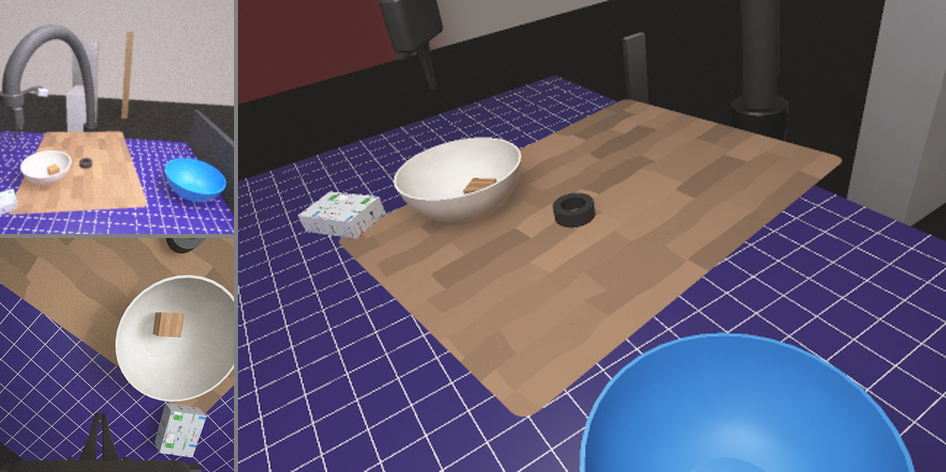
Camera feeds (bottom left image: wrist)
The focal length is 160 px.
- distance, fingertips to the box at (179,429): 202 millimetres
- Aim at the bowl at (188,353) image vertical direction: up
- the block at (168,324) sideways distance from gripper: 99 millimetres right
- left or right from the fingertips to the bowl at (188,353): right
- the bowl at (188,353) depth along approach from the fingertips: 123 millimetres
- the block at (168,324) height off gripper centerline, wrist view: 87 millimetres up
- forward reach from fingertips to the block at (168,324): 97 millimetres
